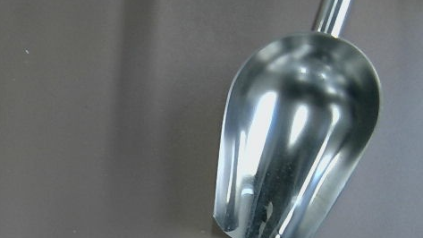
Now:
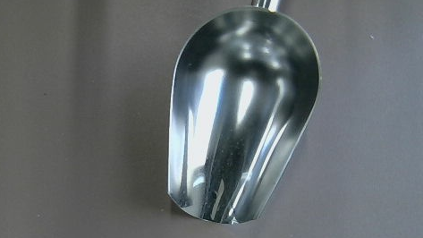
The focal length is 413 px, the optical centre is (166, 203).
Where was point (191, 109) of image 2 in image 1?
[243, 129]
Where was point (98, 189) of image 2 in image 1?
[138, 206]
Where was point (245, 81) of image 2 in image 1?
[299, 105]
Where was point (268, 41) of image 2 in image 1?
[326, 66]
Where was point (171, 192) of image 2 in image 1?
[216, 214]
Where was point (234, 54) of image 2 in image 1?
[290, 76]
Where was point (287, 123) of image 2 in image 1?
[341, 151]
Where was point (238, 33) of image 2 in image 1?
[295, 56]
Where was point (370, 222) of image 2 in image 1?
out of view
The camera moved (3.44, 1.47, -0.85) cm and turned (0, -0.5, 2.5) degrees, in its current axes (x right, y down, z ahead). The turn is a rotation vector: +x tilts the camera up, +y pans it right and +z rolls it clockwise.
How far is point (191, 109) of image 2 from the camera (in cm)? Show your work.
Match in image 1: (243, 129)
Lens distortion: small
With the camera's turn undone = (243, 129) rotated by (0, 0.5, -2.5) degrees = (243, 126)
Disparity in x = 243 - 191 = 52 px
Pixels from centre = 243 - 166 = 77 px
Depth = (focal length * move right - pixels from centre * move ahead) / disparity = (413 * 3.44 - 77 * (-0.85)) / 52 = (1420.72 - (-65.45)) / 52 = 1486.17 / 52 = 28.6 cm
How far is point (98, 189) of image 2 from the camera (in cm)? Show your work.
Match in image 1: (138, 206)
Lens distortion: small
With the camera's turn undone = (138, 206) rotated by (0, 0.5, -2.5) degrees = (142, 207)
Disparity in x = 142 - 98 = 44 px
Pixels from centre = 142 - 166 = -24 px
Depth = (focal length * move right - pixels from centre * move ahead) / disparity = (413 * 3.44 - (-24) * (-0.85)) / 44 = (1420.72 - 20.4) / 44 = 1400.32 / 44 = 31.8 cm
